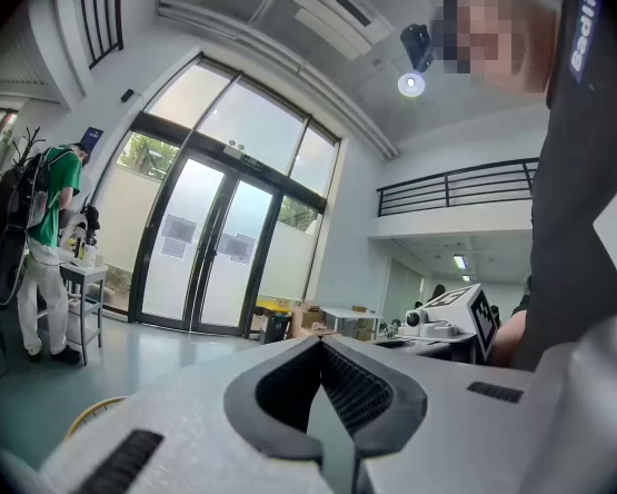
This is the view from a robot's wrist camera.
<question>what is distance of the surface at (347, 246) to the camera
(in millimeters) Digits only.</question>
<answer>3285</answer>
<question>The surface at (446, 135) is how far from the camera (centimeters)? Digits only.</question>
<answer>276.8</answer>
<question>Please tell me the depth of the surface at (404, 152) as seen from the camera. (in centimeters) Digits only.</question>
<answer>365.6</answer>
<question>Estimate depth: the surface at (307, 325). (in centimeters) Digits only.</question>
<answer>228.4</answer>
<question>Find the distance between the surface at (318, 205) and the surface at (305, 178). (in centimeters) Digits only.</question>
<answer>58.5</answer>
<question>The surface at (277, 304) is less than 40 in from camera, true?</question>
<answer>no</answer>
